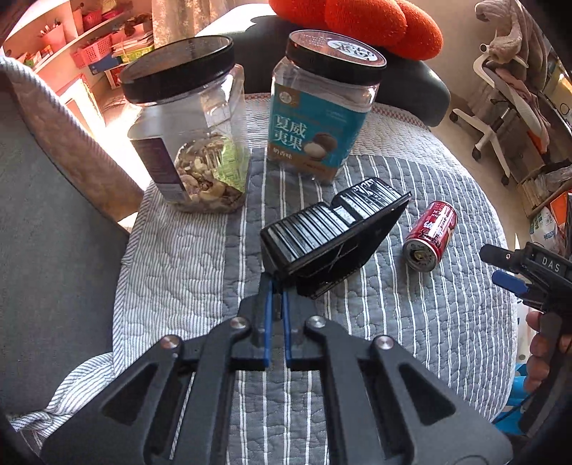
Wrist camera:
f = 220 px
how far apart the black ribbed plastic tray at (332,229) and the red drink can at (431,235)
Answer:
distance from the black ribbed plastic tray at (332,229) to the red drink can at (431,235) is roughly 6.4 inches
Do you think the red drink can at (431,235) or the black ribbed plastic tray at (332,229) is closer to the camera?
Answer:
Checking the red drink can at (431,235) against the black ribbed plastic tray at (332,229), the one with less depth is the black ribbed plastic tray.
How much distance separates the camera from the striped quilt at (410,322)?
Answer:
The range from the camera to the striped quilt at (410,322) is 7.9 inches.
Quick one: depth of the point at (264,98)?
Answer:
The range from the camera to the point at (264,98) is 12.8 inches.
what depth is the point at (245,83) at
Answer:
The point at (245,83) lies at roughly 13.4 inches from the camera.
Checking: how far is the point at (133,207) from my camera right now?
Answer:
From the look of it, the point at (133,207) is 8.1 inches from the camera.
camera-to-point at (408,146) minus camera-to-point at (312,104)?
Answer:
The depth gap between the point at (312,104) and the farther point at (408,146) is 5.4 inches.
What's the distance from my viewpoint to the point at (232,122)?
Answer:
The estimated depth of the point at (232,122) from the camera is 6.3 inches.
